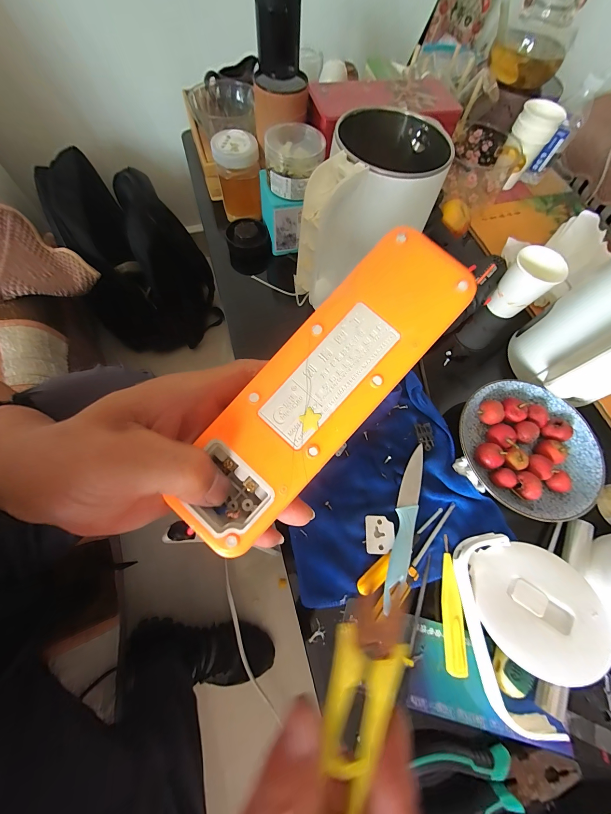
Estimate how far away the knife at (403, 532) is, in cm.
33.4
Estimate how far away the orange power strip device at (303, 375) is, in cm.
15.2
